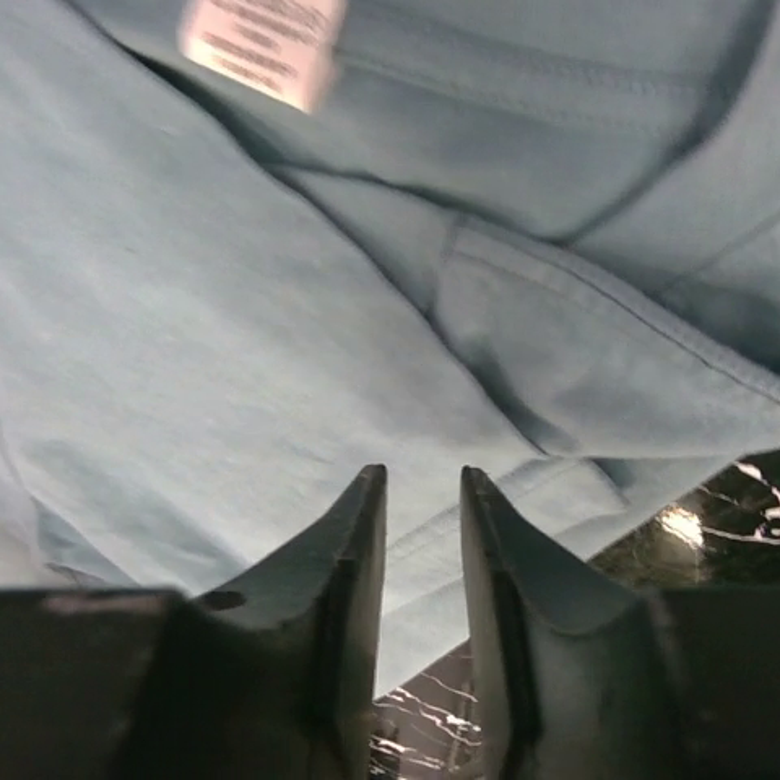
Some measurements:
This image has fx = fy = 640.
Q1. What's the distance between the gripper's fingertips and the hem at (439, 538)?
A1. ~2.7 inches

